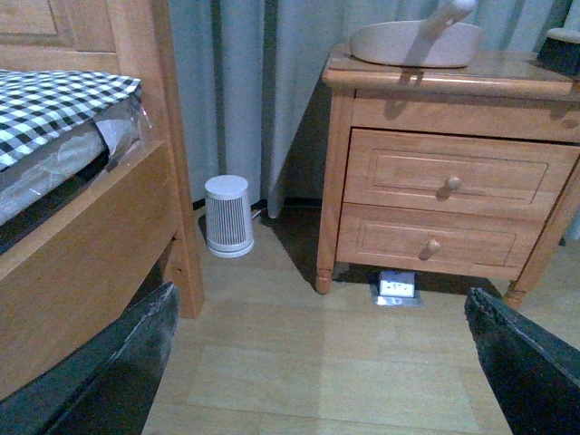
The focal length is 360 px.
Give the depth of the bed at <82, 236> relative to the camera. Roughly is fine. Roughly 36 cm.
The bench at <435, 86> closer than the point at <206, 52>? (yes/no) yes
For my depth test, please say which of the point at <241, 288> and the point at <92, 348> is the farther object. That's the point at <241, 288>.
